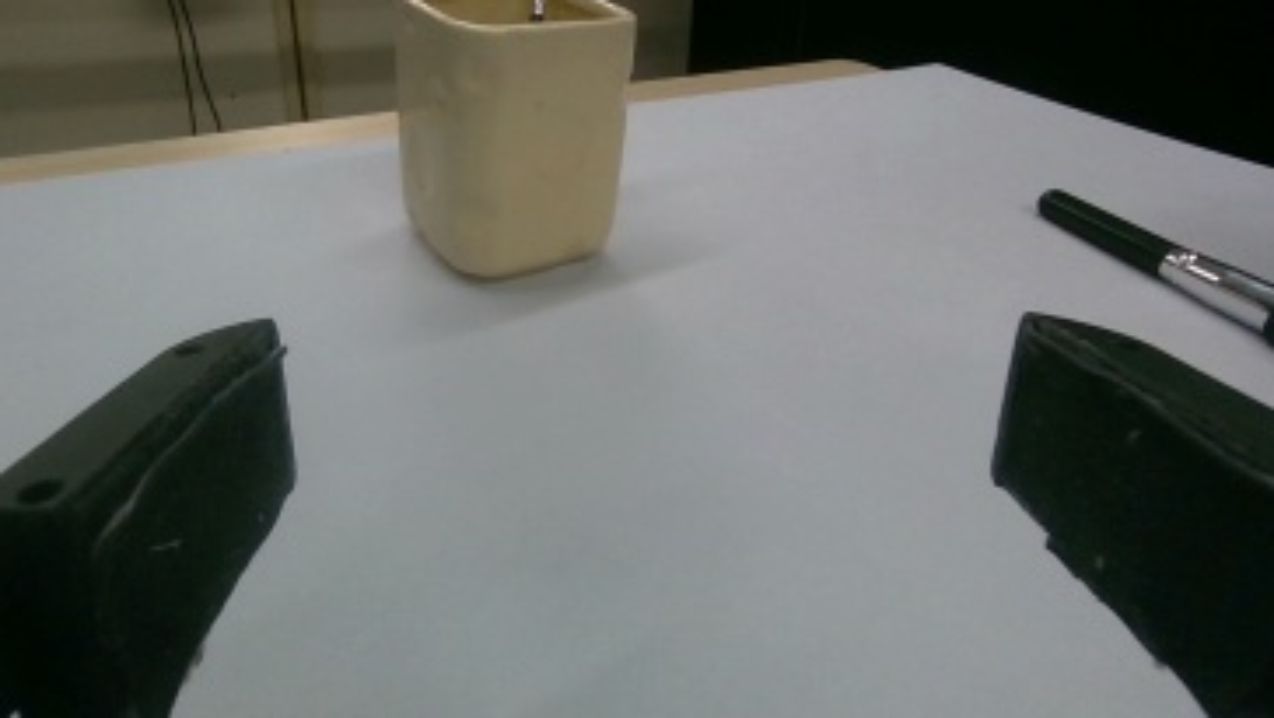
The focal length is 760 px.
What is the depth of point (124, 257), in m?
0.328
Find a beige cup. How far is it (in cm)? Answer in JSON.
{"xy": [512, 82], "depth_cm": 28.0}
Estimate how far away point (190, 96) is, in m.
1.355
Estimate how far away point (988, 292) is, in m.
0.355
